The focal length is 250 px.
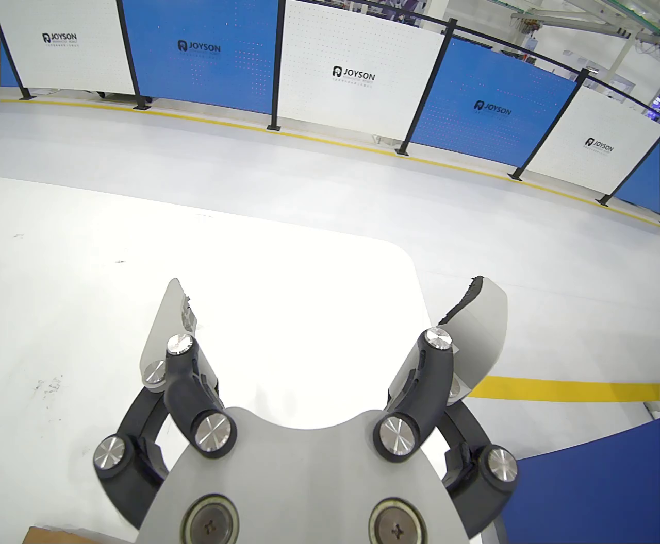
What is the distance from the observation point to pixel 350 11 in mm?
1876

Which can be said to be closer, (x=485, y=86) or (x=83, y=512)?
(x=83, y=512)

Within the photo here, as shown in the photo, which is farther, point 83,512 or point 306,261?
point 306,261

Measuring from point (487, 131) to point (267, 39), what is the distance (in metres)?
2.370

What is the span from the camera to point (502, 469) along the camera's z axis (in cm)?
6.1

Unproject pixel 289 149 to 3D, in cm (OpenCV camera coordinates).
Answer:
(-21.1, -109.5, 226.6)

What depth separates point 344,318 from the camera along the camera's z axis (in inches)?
12.41

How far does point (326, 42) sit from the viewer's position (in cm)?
205.7

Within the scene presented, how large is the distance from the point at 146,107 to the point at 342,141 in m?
2.041

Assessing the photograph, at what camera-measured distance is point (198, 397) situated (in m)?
0.071

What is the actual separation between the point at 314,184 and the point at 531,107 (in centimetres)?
247.2

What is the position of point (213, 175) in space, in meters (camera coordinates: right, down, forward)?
(-0.706, -0.659, 1.764)

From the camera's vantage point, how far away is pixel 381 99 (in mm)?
2363

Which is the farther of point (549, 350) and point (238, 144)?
point (238, 144)

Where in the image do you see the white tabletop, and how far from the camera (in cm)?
(102, 249), 34.5 cm

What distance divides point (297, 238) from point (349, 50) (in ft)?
8.424

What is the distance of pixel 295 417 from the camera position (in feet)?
0.768

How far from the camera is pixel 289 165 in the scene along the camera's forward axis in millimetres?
2058
